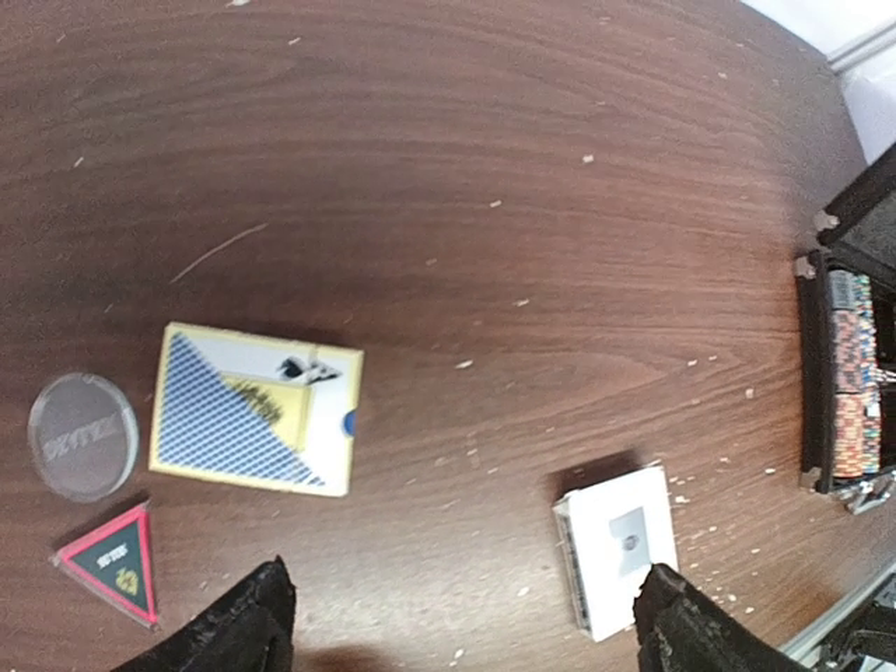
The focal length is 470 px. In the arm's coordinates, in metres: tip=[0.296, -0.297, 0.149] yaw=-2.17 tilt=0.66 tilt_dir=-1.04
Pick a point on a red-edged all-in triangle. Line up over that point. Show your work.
Red-edged all-in triangle: pixel (107, 560)
Going straight down, the gripper lands at: (376, 499)
Error right in the picture ≈ -0.140 m
Error up in the picture ≈ -0.039 m
Picture right, in the arm's axes = (cos(yaw), sin(yaw)) = (cos(-2.17), sin(-2.17)) = (-0.564, -0.826)
Picture up, in the arm's axes = (-sin(yaw), cos(yaw)) = (0.826, -0.564)
Move = error right × picture right + error up × picture up = -0.140 × (-0.564, -0.826) + (-0.039) × (0.826, -0.564) = (0.047, 0.138) m
Target = tip + move = (0.296, -0.297) + (0.047, 0.138) = (0.343, -0.159) m
Length of the move = √(0.047² + 0.138²) = 0.146 m
Already lined up (within 0.02 m)? 0.146 ≥ 0.02, so no
